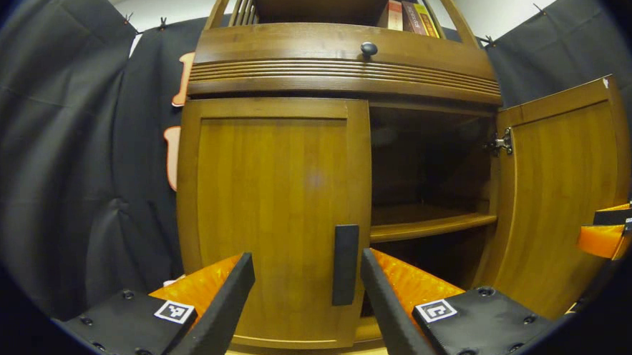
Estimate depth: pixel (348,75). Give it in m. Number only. 0.299
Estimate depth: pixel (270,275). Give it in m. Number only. 0.306
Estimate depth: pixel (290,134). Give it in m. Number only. 0.302
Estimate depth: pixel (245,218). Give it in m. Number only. 0.301
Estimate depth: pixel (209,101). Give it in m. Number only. 0.288
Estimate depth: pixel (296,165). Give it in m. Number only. 0.305
